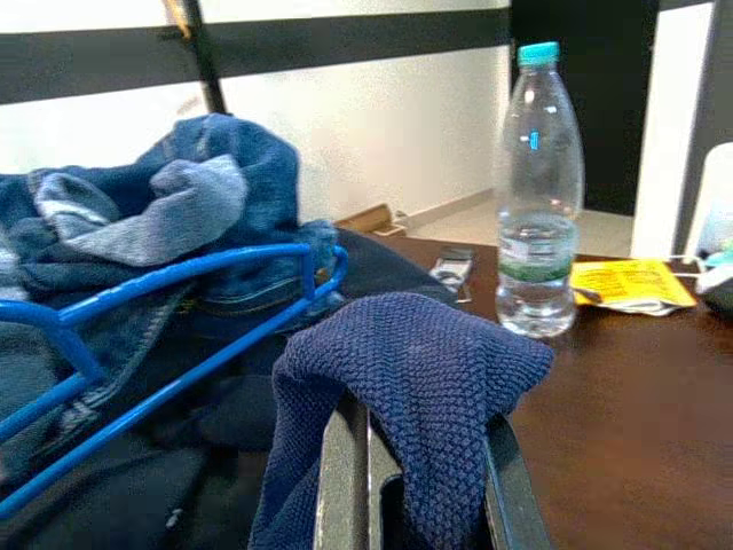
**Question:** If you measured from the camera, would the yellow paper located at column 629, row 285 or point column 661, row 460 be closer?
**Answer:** Point column 661, row 460 is the nearer one.

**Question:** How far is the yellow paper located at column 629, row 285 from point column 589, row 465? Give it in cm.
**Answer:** Approximately 22.9 centimetres.

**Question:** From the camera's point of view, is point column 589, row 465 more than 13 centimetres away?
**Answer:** Yes

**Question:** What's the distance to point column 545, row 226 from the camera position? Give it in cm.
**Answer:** Estimated at 37.1 centimetres.

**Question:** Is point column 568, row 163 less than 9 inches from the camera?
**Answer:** No

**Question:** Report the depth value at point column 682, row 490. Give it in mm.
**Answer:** Approximately 259 millimetres.

